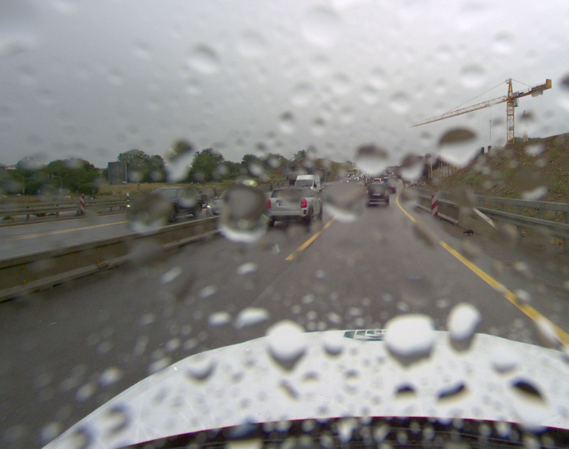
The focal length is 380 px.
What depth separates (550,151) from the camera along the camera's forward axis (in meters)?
22.2

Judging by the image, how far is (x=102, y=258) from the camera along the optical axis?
8445 mm

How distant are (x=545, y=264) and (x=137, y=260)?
8494mm

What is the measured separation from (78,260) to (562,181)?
64.3 feet

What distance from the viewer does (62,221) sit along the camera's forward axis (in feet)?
74.4

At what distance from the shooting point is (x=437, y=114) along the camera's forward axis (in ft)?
49.0

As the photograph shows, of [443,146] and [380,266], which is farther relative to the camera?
[443,146]

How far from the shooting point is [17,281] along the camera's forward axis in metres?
6.70

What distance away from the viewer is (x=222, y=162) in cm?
1890

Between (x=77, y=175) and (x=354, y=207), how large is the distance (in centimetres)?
1652

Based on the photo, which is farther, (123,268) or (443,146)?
(443,146)

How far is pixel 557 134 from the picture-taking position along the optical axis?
25406 millimetres

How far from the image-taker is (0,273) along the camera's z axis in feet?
21.2

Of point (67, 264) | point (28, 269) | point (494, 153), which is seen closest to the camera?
point (28, 269)

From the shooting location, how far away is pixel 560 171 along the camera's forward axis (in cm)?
1815

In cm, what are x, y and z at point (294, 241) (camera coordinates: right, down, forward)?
(51, 60, 1440)

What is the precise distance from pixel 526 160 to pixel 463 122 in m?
14.5

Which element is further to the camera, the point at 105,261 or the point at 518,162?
the point at 518,162

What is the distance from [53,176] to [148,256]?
17975mm

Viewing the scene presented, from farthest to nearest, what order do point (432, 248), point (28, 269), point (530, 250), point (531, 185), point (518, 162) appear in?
point (518, 162) → point (531, 185) → point (432, 248) → point (530, 250) → point (28, 269)

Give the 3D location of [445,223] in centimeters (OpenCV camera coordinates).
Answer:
(693, 0, 1531)

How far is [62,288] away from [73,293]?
8.7 inches

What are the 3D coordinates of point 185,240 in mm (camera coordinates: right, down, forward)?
(-2537, 374, 11418)
